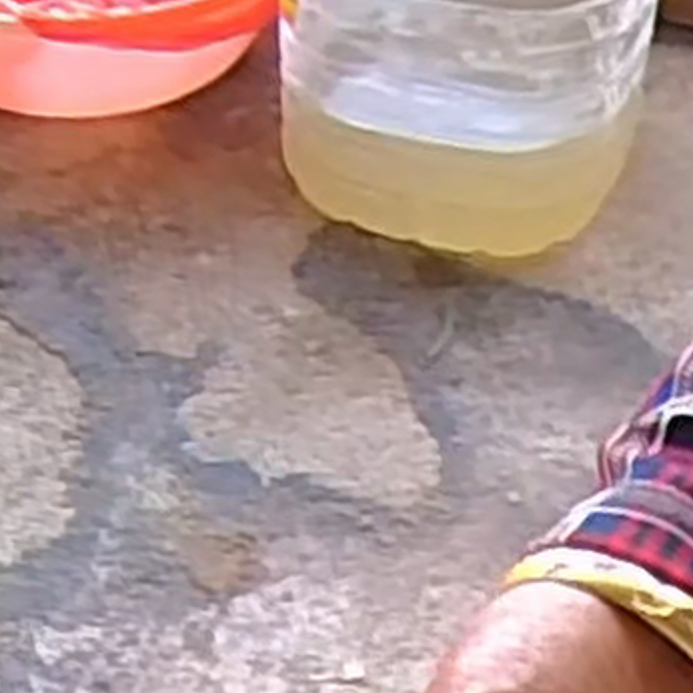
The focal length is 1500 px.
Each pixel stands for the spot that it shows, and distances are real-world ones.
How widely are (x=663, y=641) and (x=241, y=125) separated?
88.6 centimetres

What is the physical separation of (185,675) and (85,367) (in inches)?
9.22

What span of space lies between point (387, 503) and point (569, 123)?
0.274 m

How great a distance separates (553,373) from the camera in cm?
95.9

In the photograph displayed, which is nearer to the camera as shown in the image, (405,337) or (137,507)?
(137,507)

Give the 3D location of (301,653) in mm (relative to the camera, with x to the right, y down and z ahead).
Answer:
(-25, 168, 815)

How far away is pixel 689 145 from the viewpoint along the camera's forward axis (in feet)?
3.707

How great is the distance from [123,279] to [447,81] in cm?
25.4

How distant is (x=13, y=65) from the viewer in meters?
1.061

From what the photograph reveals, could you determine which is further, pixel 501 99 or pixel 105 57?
pixel 105 57

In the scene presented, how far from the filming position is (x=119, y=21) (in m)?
1.003

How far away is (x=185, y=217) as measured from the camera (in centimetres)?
106.6

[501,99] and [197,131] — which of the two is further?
[197,131]

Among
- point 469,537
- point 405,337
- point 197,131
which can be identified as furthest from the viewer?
point 197,131

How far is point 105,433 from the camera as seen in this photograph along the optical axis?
0.918m

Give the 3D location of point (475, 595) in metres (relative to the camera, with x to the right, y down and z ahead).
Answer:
(0.073, 0.141, 0.844)

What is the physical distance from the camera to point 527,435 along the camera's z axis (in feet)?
3.042

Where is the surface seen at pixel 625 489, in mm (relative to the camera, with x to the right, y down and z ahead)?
(53, 27, 284)

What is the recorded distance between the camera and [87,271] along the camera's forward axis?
1.004 metres

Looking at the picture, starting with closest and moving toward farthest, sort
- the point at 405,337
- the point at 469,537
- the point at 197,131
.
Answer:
the point at 469,537 → the point at 405,337 → the point at 197,131

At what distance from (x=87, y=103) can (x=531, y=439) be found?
0.416m

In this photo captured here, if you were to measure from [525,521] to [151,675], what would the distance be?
237mm

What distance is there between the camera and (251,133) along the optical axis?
1.114 metres
